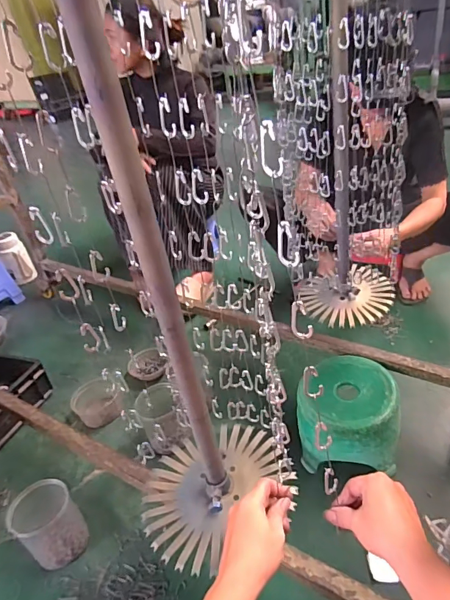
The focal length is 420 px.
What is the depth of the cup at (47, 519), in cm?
80.2
